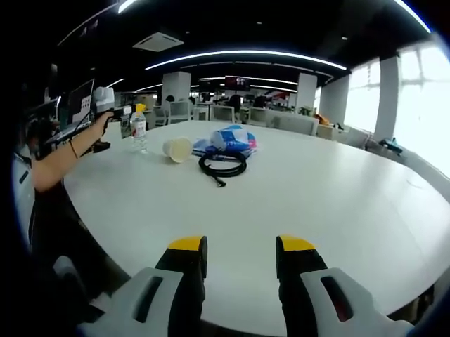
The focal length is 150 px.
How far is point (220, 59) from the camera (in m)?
4.05
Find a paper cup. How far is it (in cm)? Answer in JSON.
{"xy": [176, 149], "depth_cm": 40.1}
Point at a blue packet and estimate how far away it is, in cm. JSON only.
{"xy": [229, 139], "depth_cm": 47.7}
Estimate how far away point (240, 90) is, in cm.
482.9
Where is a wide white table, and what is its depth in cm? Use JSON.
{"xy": [316, 189], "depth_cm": 32.9}
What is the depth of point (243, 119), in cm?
315.1
